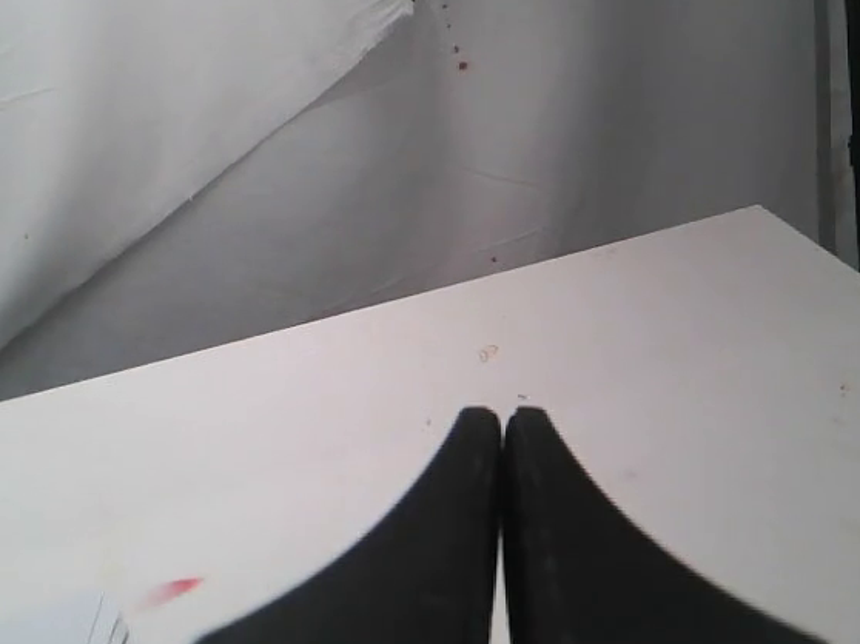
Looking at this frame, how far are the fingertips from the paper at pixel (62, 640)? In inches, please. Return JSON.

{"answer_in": 15.1}

